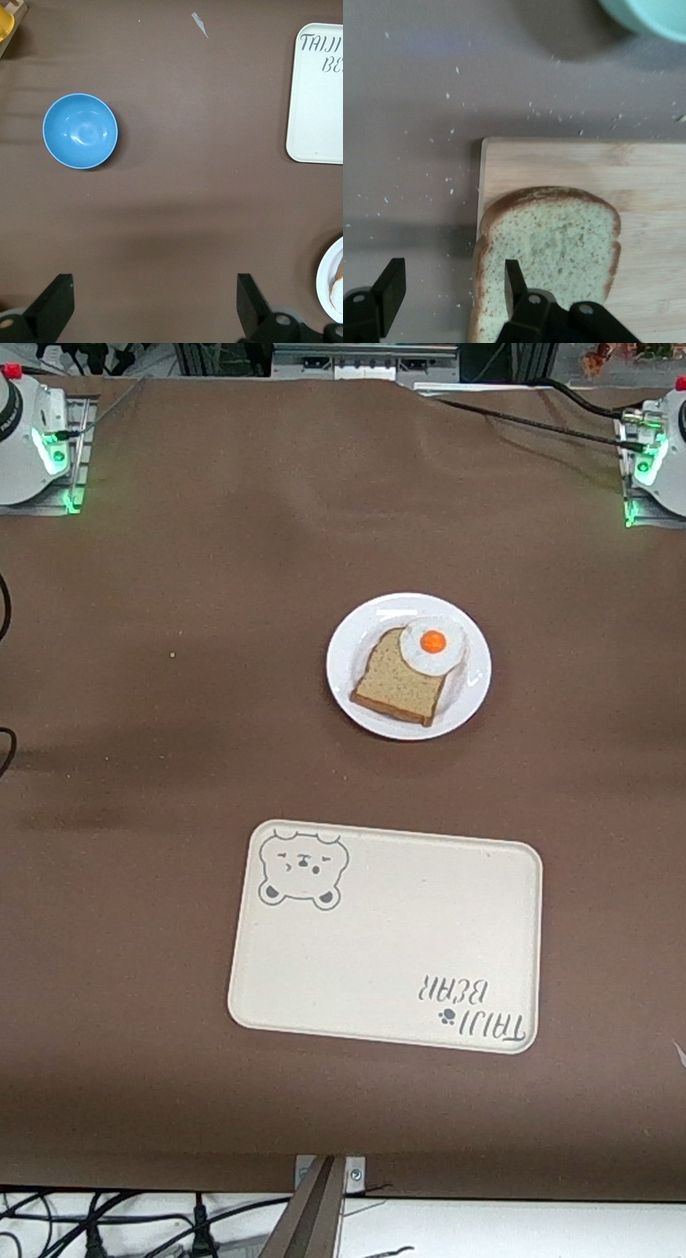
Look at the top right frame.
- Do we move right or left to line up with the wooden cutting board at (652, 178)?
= right
